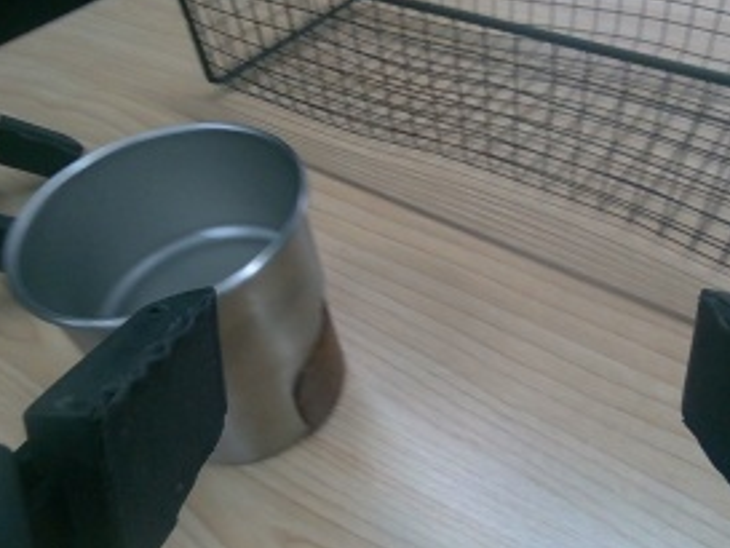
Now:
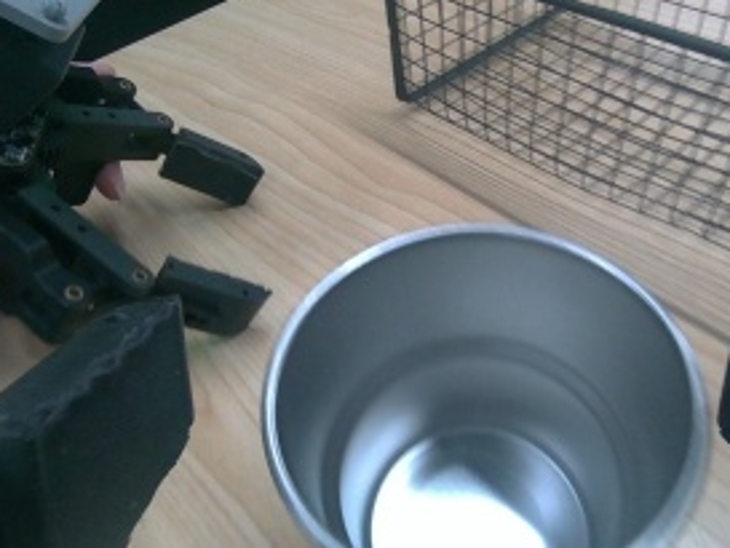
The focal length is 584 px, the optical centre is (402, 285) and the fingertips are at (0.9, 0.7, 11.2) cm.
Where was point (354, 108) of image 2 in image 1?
[173, 94]
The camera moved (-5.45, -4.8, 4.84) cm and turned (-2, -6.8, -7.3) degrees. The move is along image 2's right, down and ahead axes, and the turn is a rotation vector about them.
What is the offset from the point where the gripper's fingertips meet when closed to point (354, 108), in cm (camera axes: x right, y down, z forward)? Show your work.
Same point in image 1: (173, 94)
Lens distortion: small
With the camera's turn undone = (173, 94) rotated by (2, 6.8, 7.3) degrees = (274, 56)
Disparity in x = 274 - 354 = -80 px
Pixels from centre = 274 - 402 = -128 px
Depth = (focal length * move right - pixels from centre * move ahead) / disparity = (584 * (-5.45) - (-128) * 4.84) / (-80) = (-3182.8 - (-619.52)) / (-80) = -2563.28 / (-80) = 32.0 cm
Right of the camera = (x - centre x) * depth / focal length = (354 - 402) * 32.0 / 584 = -2.6 cm
Down from the camera = (y - centre y) * depth / focal length = (108 - 285) * 32.0 / 584 = -9.7 cm
Offset = (right, down, depth) - fingertips = (-2.6, -9.7, 32.0) - (0.9, 0.7, 11.2) = (-3.5, -10.4, 20.8) cm
Is that point where the fingertips would close? no
